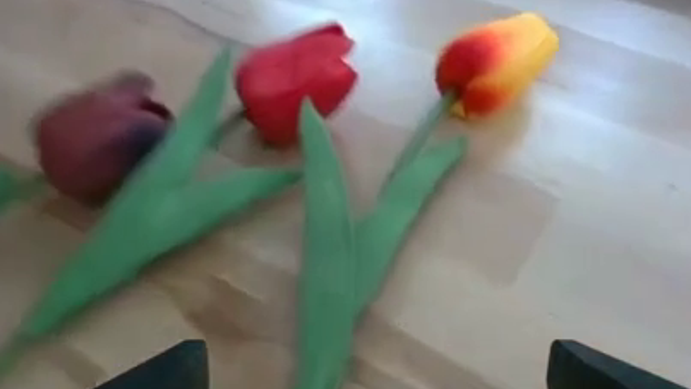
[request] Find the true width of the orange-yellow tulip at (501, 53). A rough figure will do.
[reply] 29 millimetres.
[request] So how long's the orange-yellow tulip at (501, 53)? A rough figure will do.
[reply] 48 millimetres.
